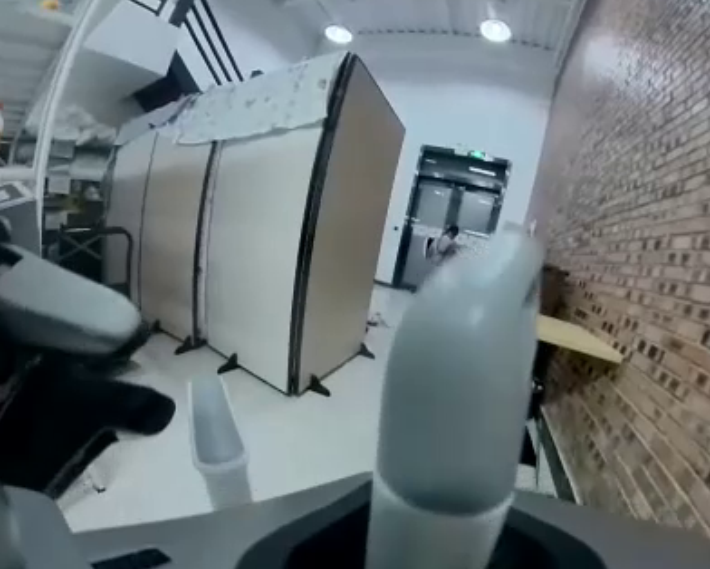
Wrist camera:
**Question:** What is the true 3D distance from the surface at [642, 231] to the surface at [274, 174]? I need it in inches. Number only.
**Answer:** 67.9

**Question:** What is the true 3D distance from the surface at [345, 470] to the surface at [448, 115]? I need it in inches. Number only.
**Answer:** 238.8

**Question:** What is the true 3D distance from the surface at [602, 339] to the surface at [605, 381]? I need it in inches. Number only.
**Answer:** 9.0

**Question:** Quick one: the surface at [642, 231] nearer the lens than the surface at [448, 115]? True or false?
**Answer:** true

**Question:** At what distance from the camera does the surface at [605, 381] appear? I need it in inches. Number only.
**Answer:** 30.6

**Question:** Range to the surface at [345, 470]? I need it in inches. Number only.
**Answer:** 37.4

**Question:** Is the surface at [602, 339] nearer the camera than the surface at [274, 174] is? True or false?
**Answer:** true

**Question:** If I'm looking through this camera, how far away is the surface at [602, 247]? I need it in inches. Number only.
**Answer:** 46.1

